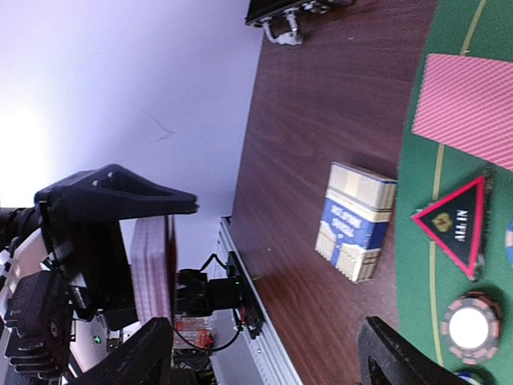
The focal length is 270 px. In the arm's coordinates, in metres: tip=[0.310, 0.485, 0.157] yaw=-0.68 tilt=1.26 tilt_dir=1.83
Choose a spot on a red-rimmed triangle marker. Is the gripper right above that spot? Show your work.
Red-rimmed triangle marker: at (451, 220)
Spot straight below the gripper: (454, 283)
Error right in the picture ≈ 0.004 m
Error up in the picture ≈ 0.042 m
Picture right, in the arm's axes = (cos(yaw), sin(yaw)) = (cos(-0.68), sin(-0.68)) = (0.778, -0.629)
Picture up, in the arm's axes = (-sin(yaw), cos(yaw)) = (0.629, 0.778)
Move = error right * picture right + error up * picture up = 0.004 * (0.778, -0.629) + 0.042 * (0.629, 0.778) = (0.030, 0.030) m
New position = tip + move = (0.310, 0.485) + (0.030, 0.030) = (0.340, 0.515) m
Distance to move = sqrt(0.030^2 + 0.030^2) = 0.042 m
Lined up (within 0.02 m)? 0.042 >= 0.02, so no
